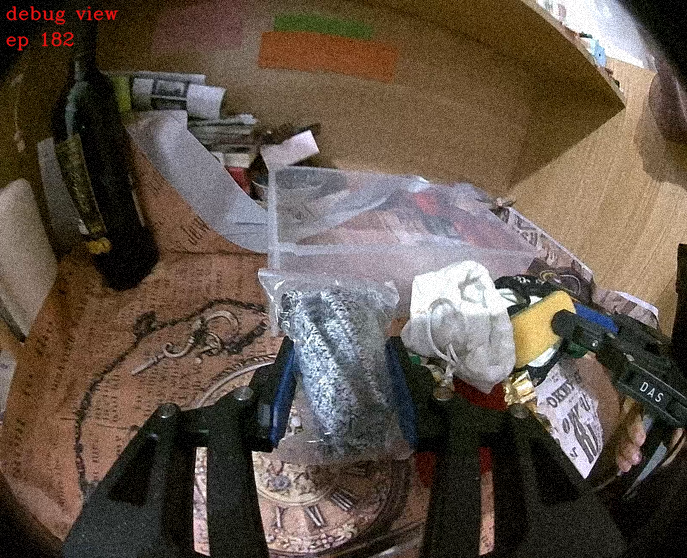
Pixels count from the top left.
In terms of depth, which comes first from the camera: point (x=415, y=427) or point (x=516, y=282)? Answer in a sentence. Looking at point (x=415, y=427) and point (x=516, y=282), the camera sits closer to point (x=415, y=427).
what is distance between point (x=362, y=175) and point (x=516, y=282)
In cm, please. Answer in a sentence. The 3D distance between point (x=362, y=175) and point (x=516, y=282) comes to 20.0 cm.
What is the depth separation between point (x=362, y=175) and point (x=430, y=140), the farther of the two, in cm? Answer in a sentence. The range offset of point (x=430, y=140) beyond point (x=362, y=175) is 10.9 cm.
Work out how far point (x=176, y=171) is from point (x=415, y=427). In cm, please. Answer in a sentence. The distance from point (x=176, y=171) to point (x=415, y=427) is 28.3 cm.
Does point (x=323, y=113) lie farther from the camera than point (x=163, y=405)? yes
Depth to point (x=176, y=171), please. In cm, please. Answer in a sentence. The depth of point (x=176, y=171) is 21.1 cm.
